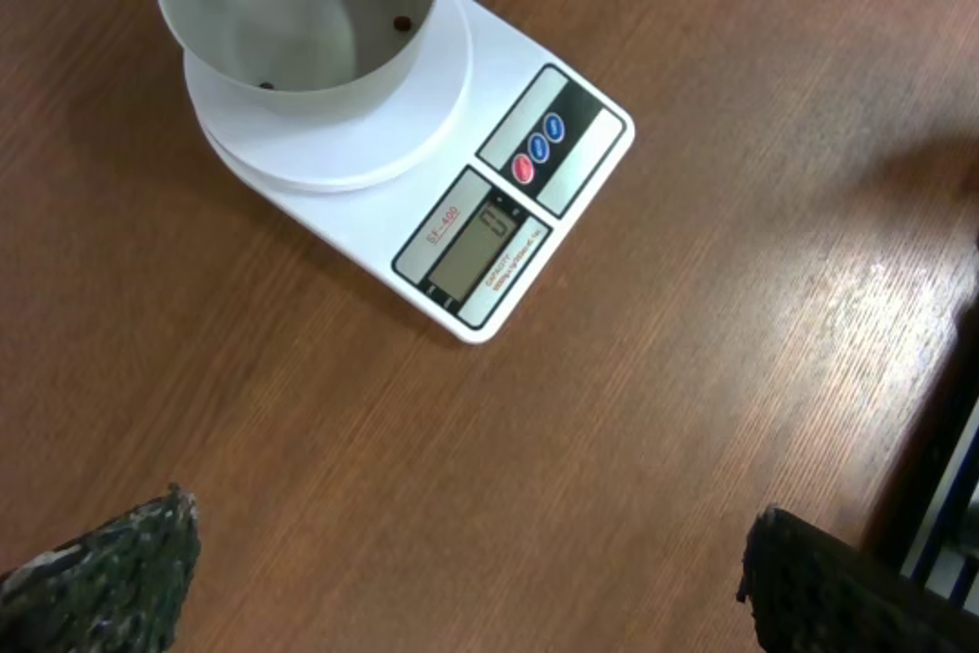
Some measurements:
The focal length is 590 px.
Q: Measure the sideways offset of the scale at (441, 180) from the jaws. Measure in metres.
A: It comes to 0.020 metres to the left.
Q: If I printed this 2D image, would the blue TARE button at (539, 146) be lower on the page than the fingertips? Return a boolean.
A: False.
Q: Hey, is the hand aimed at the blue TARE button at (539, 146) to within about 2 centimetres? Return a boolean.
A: False
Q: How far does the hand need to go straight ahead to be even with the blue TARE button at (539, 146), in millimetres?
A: Roughly 249 millimetres ahead of the tips.
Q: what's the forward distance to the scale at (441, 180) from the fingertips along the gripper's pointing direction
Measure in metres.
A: 0.231 metres from the fingertips.
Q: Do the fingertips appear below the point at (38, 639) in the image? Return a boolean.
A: False.
